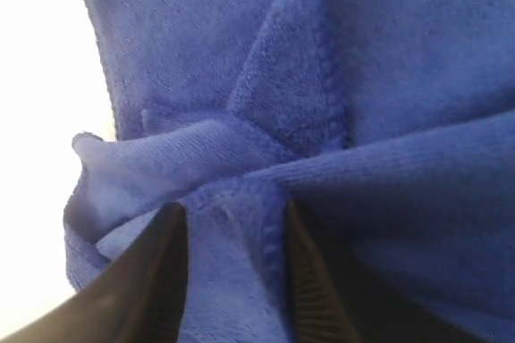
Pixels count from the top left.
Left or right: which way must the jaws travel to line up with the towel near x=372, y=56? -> Right
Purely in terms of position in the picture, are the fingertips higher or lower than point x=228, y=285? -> Higher
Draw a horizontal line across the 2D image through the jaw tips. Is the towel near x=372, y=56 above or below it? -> Above
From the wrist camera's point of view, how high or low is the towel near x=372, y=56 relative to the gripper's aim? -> Up 0.045 m
